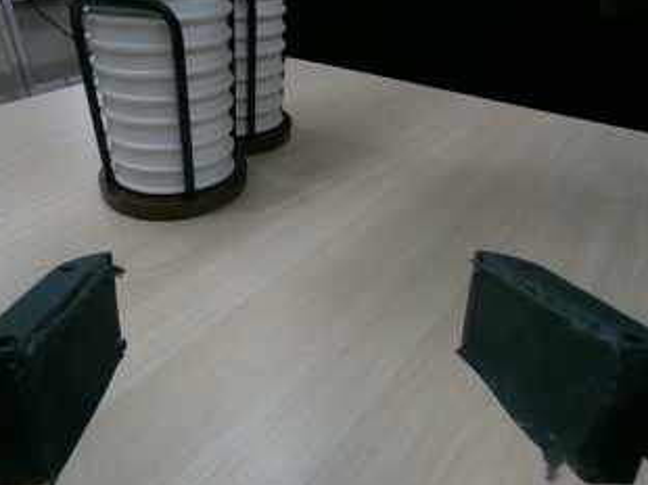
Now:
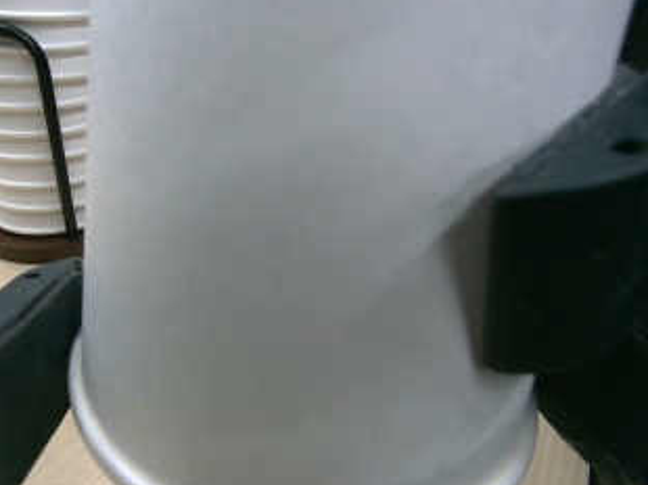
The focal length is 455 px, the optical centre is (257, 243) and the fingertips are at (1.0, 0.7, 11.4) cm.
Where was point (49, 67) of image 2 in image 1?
[182, 36]
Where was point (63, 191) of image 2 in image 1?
[186, 153]
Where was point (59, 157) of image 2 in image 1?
[185, 121]
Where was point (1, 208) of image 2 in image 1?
[128, 168]
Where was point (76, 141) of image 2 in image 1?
[201, 105]
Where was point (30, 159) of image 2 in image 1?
[158, 124]
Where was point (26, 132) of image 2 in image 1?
[156, 98]
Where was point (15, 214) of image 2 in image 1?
[141, 174]
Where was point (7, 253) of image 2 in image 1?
[133, 211]
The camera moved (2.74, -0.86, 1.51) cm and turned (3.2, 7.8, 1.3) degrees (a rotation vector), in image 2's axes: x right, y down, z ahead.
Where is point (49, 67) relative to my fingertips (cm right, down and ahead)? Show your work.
Match in image 1: (182, 36)
Lens distortion: small
With the camera's turn undone = (182, 36) rotated by (-3.2, -7.8, -1.3) degrees = (115, 62)
Shift in x = 115 − 49 = 66 px
Pixels from centre = 115 − 257 = -142 px
Depth = (focal length × move right − pixels from centre × move ahead) ÷ shift = (455 × 2.74 − (-142) × 1.51) ÷ 66 = (1246.7 − (-214.42)) ÷ 66 = 1461.12 ÷ 66 = 22.1 cm
Right of the camera = (x − centre x) × depth ÷ focal length = (49 − 257) × 22.1 ÷ 455 = -10.1 cm
Down from the camera = (y − centre y) × depth ÷ focal length = (67 − 243) × 22.1 ÷ 455 = -8.5 cm
Offset = (right, down, depth) − fingertips = (-10.1, -8.5, 22.1) − (1.0, 0.7, 11.4) = (-11.1, -9.2, 10.7) cm
Is that point where the fingertips would close? no
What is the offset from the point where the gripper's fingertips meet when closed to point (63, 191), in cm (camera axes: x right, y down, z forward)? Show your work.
Match in image 1: (186, 153)
Lens distortion: small
With the camera's turn undone = (186, 153) rotated by (-3.2, -7.8, -1.3) degrees = (120, 179)
Shift in x = 120 − 63 = 57 px
Pixels from centre = 120 − 257 = -137 px
Depth = (focal length × move right − pixels from centre × move ahead) ÷ shift = (455 × 2.74 − (-137) × 1.51) ÷ 57 = (1246.7 − (-206.87)) ÷ 57 = 1453.57 ÷ 57 = 25.5 cm
Right of the camera = (x − centre x) × depth ÷ focal length = (63 − 257) × 25.5 ÷ 455 = -10.9 cm
Down from the camera = (y − centre y) × depth ÷ focal length = (191 − 243) × 25.5 ÷ 455 = -2.9 cm
Offset = (right, down, depth) − fingertips = (-10.9, -2.9, 25.5) − (1.0, 0.7, 11.4) = (-11.9, -3.6, 14.1) cm
Is that point where the fingertips would close? no
